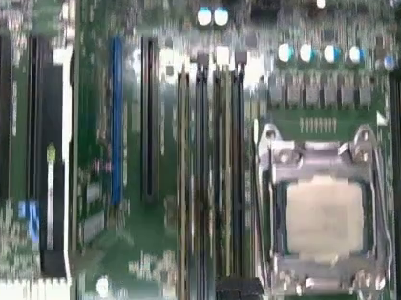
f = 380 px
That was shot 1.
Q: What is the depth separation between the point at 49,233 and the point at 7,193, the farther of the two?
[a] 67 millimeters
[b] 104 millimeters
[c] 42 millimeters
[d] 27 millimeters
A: [a]
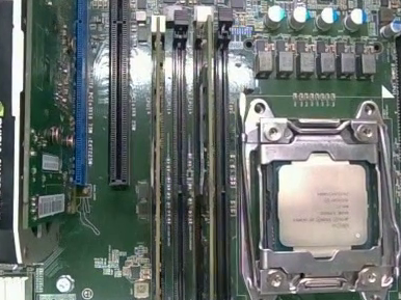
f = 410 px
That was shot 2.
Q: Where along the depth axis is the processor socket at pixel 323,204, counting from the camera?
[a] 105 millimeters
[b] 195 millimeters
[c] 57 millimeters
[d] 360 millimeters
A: [b]
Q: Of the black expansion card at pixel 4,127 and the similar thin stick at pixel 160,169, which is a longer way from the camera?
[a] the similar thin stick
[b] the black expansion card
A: [a]
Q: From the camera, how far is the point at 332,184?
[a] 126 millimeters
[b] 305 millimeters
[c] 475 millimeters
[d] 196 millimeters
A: [d]
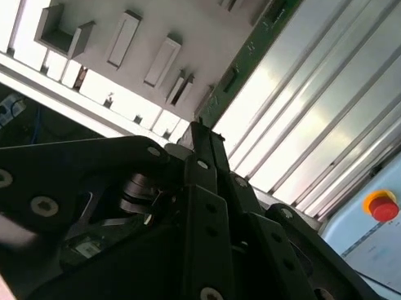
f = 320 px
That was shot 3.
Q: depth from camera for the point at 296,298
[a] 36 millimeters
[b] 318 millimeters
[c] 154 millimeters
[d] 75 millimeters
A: [d]
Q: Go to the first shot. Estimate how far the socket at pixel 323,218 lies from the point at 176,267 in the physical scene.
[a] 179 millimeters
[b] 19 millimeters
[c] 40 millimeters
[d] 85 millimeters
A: [d]
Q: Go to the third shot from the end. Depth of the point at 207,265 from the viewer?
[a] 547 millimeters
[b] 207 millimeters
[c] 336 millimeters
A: [b]
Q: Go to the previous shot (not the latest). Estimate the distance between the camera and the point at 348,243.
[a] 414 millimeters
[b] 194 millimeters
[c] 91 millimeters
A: [b]
